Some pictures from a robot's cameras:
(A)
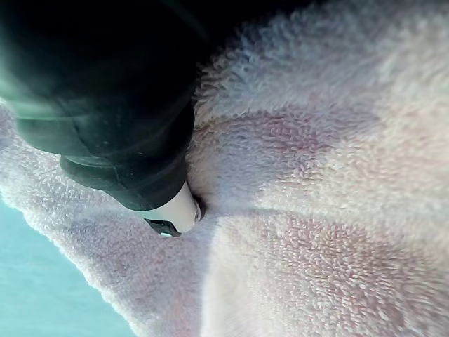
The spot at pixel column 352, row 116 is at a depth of 76 mm.
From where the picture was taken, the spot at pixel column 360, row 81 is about 71 mm away.
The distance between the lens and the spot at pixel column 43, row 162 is 97 mm.
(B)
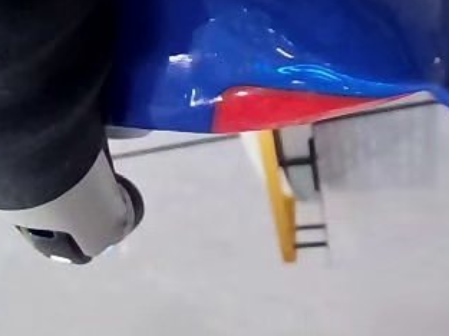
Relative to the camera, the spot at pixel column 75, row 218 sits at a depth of 88 mm.
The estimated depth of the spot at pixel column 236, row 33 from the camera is 69 mm.
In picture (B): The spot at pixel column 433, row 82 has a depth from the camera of 68 mm.
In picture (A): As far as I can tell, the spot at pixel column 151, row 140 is 63 mm from the camera.
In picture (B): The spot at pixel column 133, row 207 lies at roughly 114 mm from the camera.
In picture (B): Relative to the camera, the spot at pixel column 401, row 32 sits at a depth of 66 mm.
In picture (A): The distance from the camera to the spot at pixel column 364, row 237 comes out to 79 mm.
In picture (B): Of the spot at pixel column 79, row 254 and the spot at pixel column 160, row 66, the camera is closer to the spot at pixel column 160, row 66.
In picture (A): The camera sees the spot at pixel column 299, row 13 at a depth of 64 mm.
